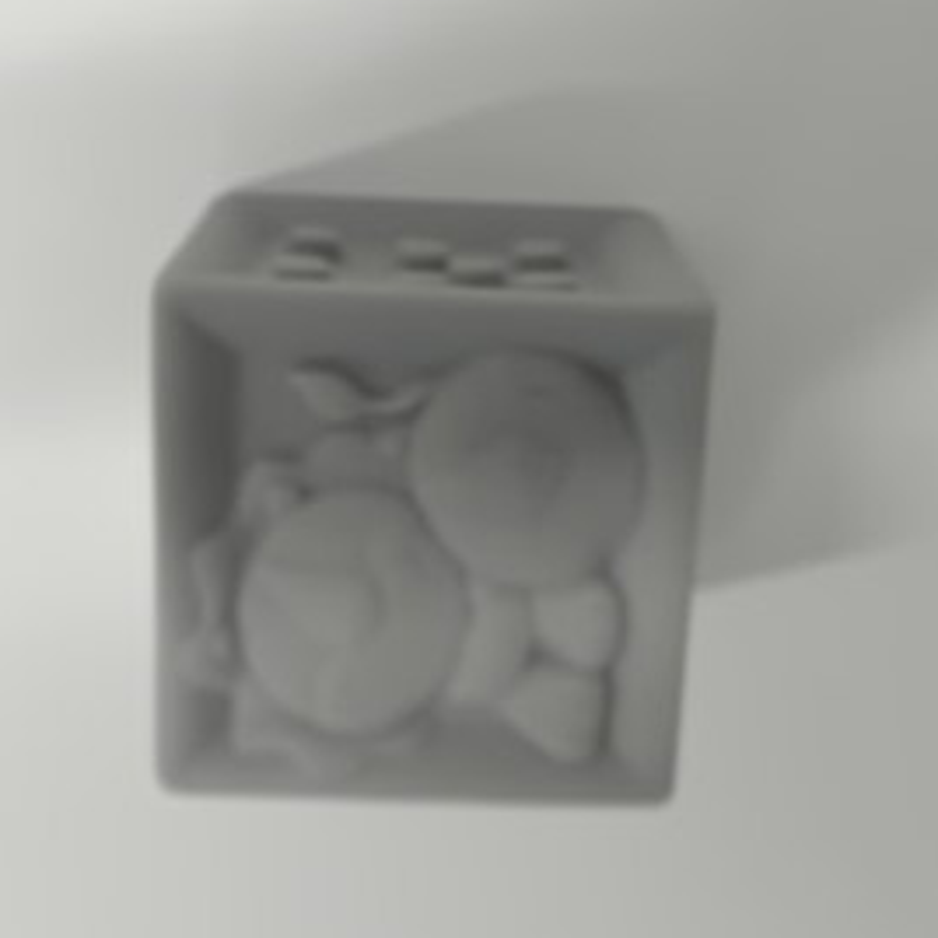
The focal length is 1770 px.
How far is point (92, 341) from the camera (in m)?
0.223
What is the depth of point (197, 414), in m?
0.174
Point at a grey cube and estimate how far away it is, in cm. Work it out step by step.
Pixel: (428, 411)
Edge pixels: (159, 488), (698, 506)
Size in pixels = √((698 - 159)² + (506 - 488)²) = 539 px
True size ≈ 5.3 cm
Depth = focal length · true size / size in pixels = 1770 · 5.3 / 539 = 17.4 cm
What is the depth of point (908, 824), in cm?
24.3
